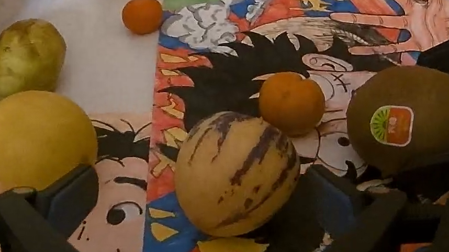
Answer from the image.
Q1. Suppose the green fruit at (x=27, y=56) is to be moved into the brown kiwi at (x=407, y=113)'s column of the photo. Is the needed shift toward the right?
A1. yes

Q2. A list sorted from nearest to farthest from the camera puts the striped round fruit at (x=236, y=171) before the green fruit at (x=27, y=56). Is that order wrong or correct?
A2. correct

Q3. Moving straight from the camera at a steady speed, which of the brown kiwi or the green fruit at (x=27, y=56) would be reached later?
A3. the green fruit

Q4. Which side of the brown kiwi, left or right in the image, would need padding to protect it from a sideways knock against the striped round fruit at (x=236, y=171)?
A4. left

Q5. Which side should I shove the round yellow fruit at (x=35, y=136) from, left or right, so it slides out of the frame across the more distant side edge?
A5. left

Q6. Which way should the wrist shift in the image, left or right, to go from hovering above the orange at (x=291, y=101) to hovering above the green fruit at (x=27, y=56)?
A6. left

